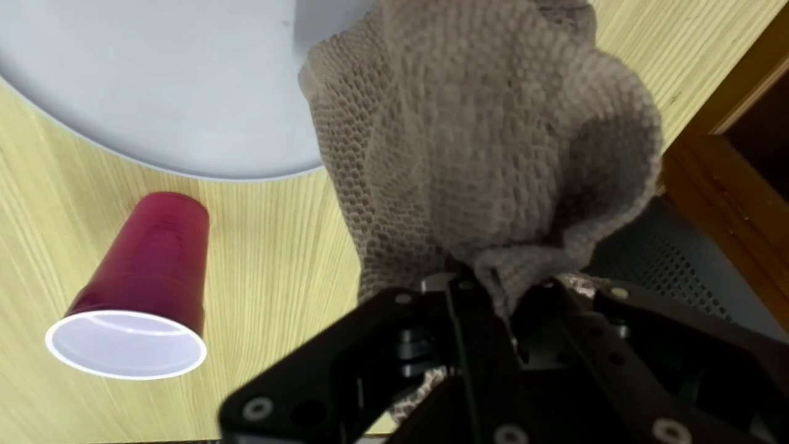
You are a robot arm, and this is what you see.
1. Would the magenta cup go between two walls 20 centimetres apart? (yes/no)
Yes.
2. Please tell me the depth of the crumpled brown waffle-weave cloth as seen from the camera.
Depth: 13.1 centimetres.
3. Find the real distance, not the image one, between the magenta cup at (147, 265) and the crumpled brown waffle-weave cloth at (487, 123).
~26.2 centimetres
